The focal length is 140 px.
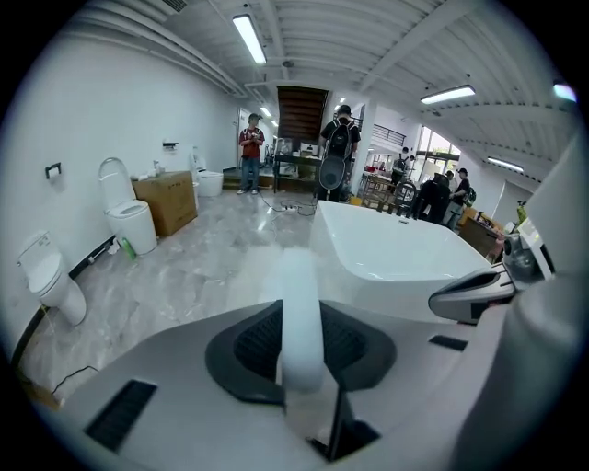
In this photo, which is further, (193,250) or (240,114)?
(240,114)

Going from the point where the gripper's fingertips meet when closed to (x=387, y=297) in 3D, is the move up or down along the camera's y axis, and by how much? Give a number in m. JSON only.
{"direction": "down", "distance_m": 0.132}

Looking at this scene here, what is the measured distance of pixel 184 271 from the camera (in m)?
0.903

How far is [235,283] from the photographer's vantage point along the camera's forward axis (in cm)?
91.2

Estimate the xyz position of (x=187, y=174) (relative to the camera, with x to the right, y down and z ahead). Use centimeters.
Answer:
(-128.0, -70.4, 131.2)

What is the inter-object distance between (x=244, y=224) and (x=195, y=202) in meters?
0.766

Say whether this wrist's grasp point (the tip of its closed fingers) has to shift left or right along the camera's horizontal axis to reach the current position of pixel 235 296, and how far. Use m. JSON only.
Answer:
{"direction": "left", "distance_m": 0.411}

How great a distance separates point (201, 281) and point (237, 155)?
165.79 inches

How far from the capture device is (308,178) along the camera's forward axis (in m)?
3.092

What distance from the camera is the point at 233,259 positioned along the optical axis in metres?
1.112

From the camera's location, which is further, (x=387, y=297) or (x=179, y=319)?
(x=179, y=319)

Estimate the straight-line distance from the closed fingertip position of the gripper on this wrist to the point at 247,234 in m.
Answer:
1.466

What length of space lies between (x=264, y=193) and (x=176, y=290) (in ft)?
8.009

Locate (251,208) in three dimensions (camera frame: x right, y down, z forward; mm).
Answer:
(-698, -404, 2087)

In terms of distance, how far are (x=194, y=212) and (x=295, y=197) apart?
187.8cm

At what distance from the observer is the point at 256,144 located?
2302 mm

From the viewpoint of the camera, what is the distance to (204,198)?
229.3 cm

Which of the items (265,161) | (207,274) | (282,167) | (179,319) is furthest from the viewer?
(265,161)

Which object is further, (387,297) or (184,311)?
(184,311)

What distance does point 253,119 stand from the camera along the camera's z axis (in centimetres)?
207.5

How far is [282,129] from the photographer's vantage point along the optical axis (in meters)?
3.821

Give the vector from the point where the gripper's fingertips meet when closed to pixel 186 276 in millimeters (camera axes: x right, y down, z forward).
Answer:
(-841, 266, 760)

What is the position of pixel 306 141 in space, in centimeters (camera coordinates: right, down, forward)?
(28.8, -262.8, 349.5)

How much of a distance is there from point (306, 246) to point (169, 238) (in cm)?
148.4

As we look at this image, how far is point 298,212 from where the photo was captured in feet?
7.143

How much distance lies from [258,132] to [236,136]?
195.9 centimetres

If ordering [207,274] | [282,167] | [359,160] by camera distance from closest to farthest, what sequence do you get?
[207,274]
[359,160]
[282,167]
